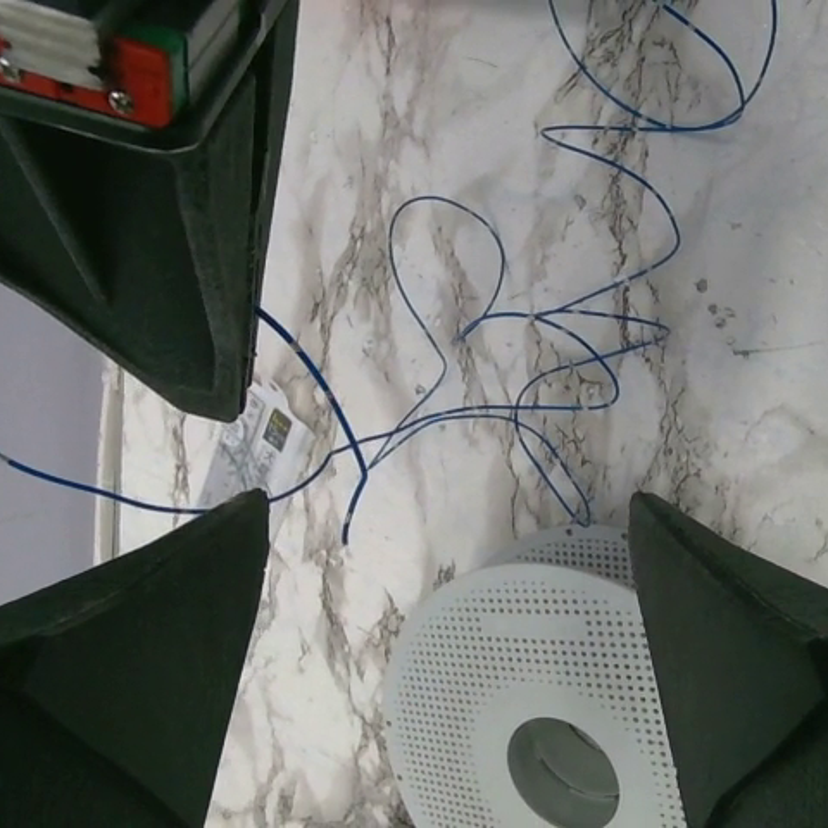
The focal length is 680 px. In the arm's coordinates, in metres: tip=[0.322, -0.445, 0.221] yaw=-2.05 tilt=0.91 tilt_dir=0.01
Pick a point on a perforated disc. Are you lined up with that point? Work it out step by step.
Perforated disc: at (525, 706)
Spot straight below the gripper: (684, 425)
Gap right in the image ≈ -0.052 m
Gap up in the image ≈ -0.127 m
Image right, in the arm's axes = (cos(yaw), sin(yaw)) = (cos(-2.05), sin(-2.05)) = (-0.461, -0.887)
Image up, in the arm's axes = (-sin(yaw), cos(yaw)) = (0.887, -0.461)
Move = gap right × image right + gap up × image up = -0.052 × (-0.461, -0.887) + (-0.127) × (0.887, -0.461) = (-0.089, 0.105) m
Goal = tip + move = (0.322, -0.445) + (-0.089, 0.105) = (0.233, -0.340) m
Distance to move = √((-0.089)² + 0.105²) = 0.138 m
Lined up (within 0.02 m)? 0.138 ≥ 0.02, so no
